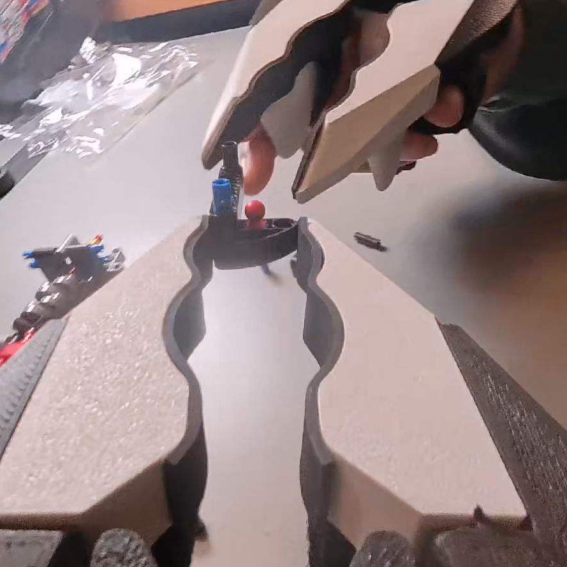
the spot at (126, 13) distance from viewpoint = 69 centimetres
the part-built chassis near (67, 268) camera range = 31 centimetres
far object the black Lego beam assembly near (257, 243) vs the spot at (527, 340) = the spot at (527, 340)
